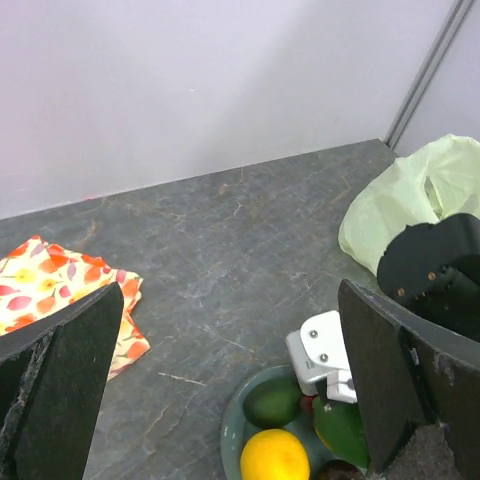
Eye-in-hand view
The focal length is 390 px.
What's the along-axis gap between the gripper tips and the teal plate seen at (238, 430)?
5.1 centimetres
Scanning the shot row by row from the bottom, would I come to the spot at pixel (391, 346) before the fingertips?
yes
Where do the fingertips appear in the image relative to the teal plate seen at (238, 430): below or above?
above
